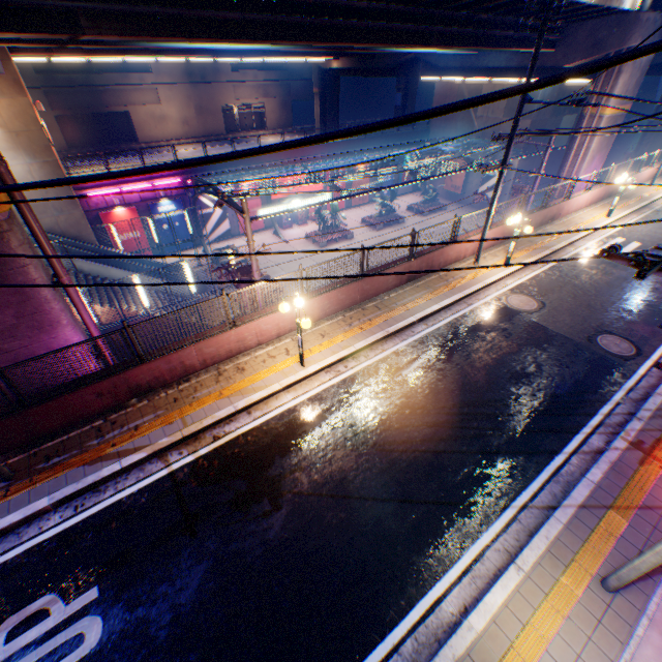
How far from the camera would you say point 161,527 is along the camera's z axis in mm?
6750

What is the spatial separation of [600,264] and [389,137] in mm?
29528

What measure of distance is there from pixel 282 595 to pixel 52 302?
335 inches

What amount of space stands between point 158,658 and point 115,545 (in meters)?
2.18

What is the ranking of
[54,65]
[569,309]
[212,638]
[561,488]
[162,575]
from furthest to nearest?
[54,65] > [569,309] > [561,488] > [162,575] > [212,638]

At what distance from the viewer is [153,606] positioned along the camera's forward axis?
5746 millimetres

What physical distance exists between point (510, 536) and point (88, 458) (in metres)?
9.35

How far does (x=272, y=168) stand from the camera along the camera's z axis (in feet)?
90.0

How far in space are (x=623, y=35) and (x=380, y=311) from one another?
21408mm

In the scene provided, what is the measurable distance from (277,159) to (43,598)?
33.0 m

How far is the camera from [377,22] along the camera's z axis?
44.1ft

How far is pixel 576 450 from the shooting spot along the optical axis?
8.02 meters

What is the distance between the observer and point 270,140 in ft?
139

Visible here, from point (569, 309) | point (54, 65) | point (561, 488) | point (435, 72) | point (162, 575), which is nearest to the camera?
point (162, 575)

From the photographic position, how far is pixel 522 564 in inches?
237

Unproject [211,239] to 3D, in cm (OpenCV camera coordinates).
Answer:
(-1131, -866, 3133)

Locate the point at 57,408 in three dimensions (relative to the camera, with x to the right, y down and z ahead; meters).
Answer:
(-6.59, 1.86, 7.97)

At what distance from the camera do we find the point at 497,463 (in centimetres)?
776

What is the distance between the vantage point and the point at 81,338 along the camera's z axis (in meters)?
9.17

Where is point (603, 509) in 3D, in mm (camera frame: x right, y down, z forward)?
(5555, 3637, 6746)

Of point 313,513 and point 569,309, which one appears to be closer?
point 313,513

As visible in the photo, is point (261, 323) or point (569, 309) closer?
point (261, 323)
